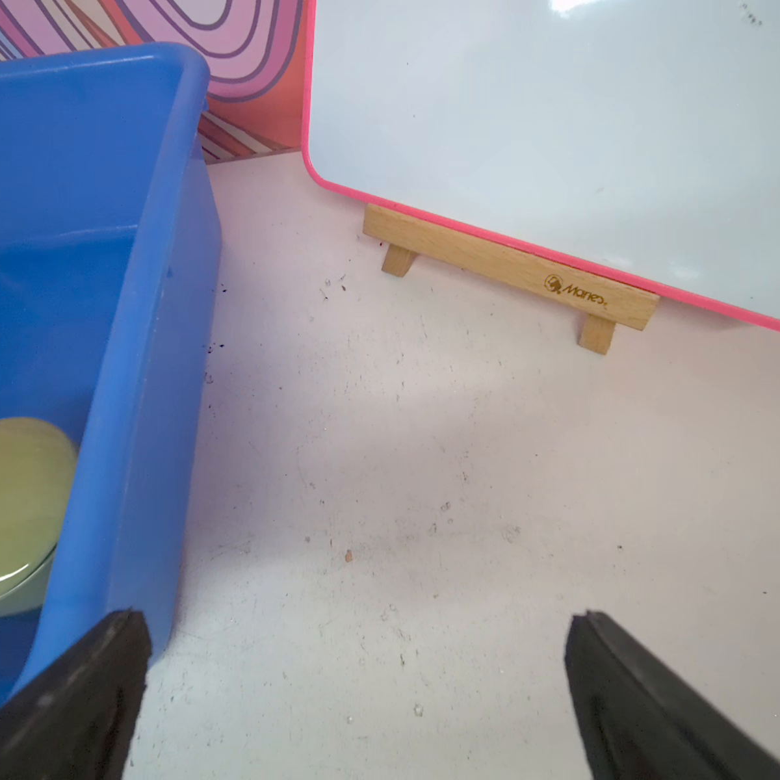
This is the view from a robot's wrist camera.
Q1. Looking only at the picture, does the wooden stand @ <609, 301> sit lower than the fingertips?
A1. no

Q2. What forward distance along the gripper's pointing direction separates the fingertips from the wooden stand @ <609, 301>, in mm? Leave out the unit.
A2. 195

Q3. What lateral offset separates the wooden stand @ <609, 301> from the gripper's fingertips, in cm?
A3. right 14.4

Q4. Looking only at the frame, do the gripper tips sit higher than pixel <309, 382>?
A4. no

